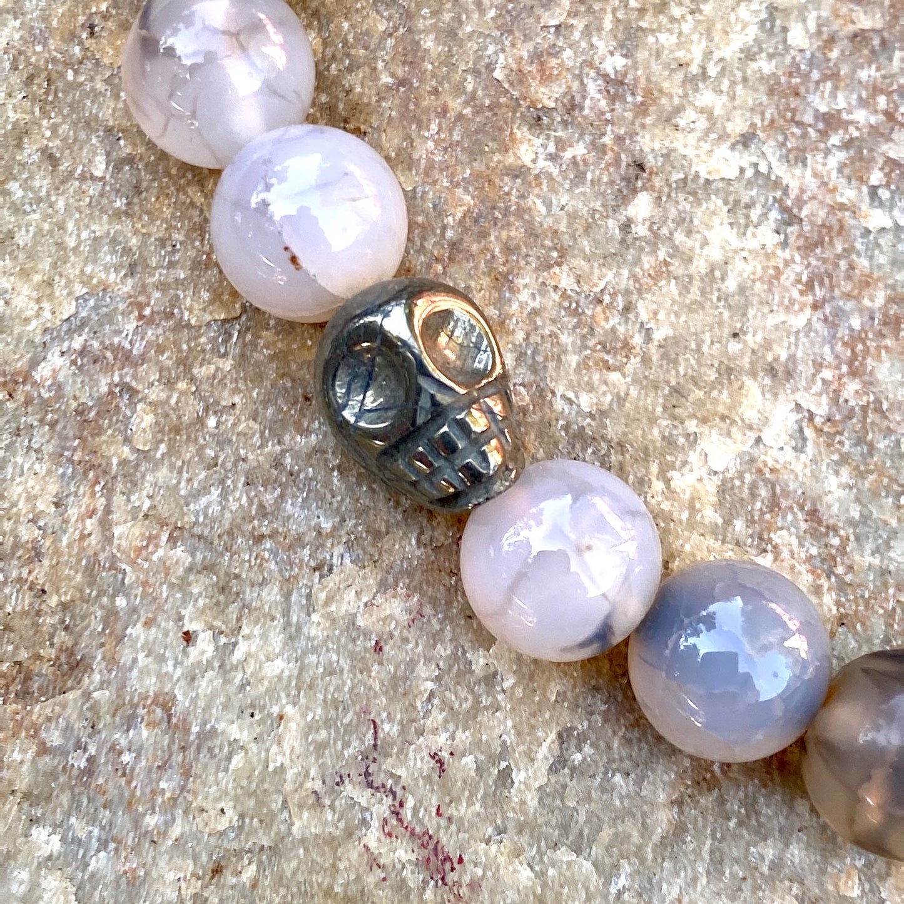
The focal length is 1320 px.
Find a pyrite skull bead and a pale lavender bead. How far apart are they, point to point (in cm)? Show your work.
Pyrite skull bead: at (420, 393), depth ~ 6.5 cm
Pale lavender bead: at (560, 562), depth ~ 6.6 cm
Offset in the image plane ~ 1.1 cm
Depth offset = 6.6 - 6.5 = 0.1 cm
Straight-line distance = sqrt(offset in the image plane**2 + depth offset**2) = sqrt(1.1**2 + 0.1**2) = 1.1 cm
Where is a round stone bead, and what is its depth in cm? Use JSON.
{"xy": [729, 662], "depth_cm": 6.5}
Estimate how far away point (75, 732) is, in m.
0.069
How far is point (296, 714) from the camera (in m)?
0.069
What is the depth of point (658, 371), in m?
0.072
